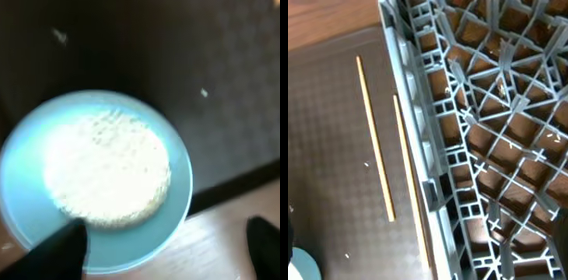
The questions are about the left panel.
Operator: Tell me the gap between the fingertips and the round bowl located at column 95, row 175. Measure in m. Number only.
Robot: 0.108
